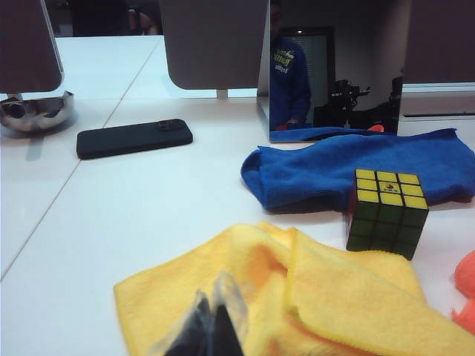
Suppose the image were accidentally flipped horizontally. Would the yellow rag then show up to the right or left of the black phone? left
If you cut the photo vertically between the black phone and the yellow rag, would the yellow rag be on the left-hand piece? no
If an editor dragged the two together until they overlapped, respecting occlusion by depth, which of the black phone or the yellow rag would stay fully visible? the yellow rag
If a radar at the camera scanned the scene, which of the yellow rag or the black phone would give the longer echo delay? the black phone
